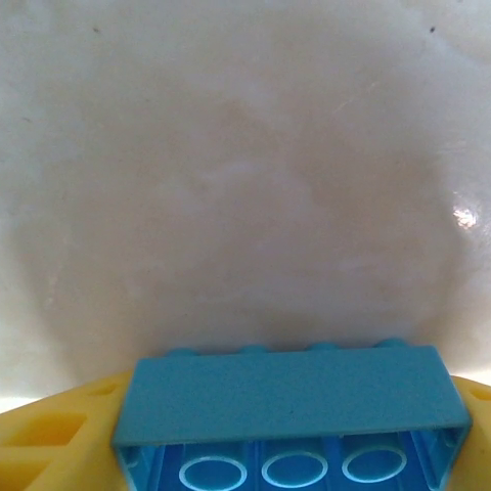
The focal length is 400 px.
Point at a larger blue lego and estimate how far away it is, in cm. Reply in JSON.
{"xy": [321, 418], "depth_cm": 7.0}
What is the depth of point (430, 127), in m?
0.067
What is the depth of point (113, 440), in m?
0.069
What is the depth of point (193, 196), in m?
0.071
